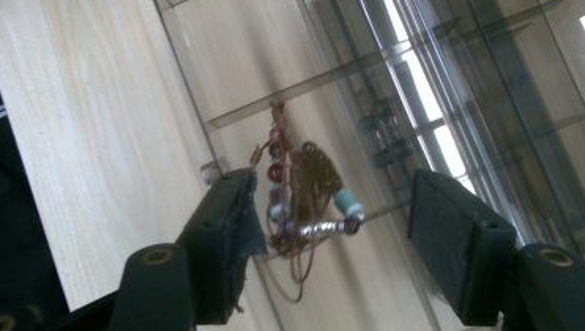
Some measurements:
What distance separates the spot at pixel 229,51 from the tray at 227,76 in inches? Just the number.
0.7
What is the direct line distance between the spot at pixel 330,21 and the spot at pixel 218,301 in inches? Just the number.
8.6
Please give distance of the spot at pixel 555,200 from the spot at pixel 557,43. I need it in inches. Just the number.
4.5
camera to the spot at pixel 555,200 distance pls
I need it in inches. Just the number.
9.5
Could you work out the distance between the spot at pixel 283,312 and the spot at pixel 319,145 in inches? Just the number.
4.7
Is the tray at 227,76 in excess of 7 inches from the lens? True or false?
true
